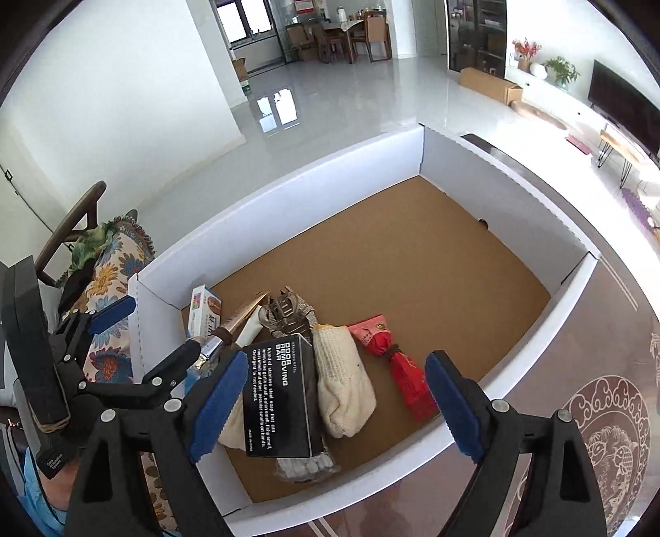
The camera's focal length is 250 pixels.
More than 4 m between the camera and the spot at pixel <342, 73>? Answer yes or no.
No.
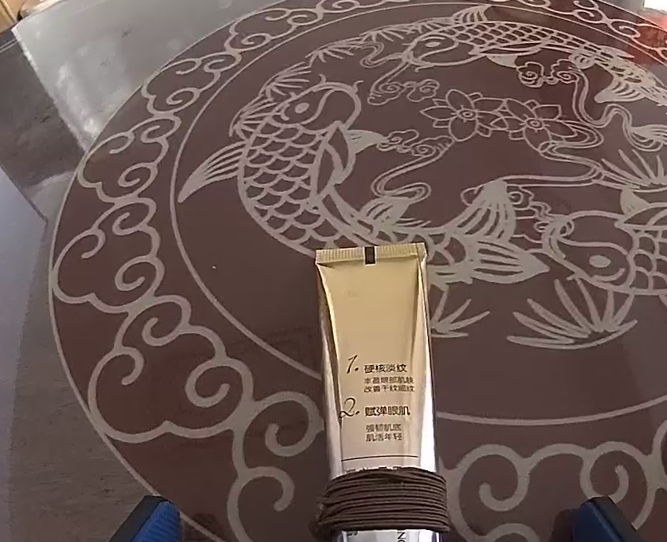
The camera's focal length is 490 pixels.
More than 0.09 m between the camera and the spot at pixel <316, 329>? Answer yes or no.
Yes.
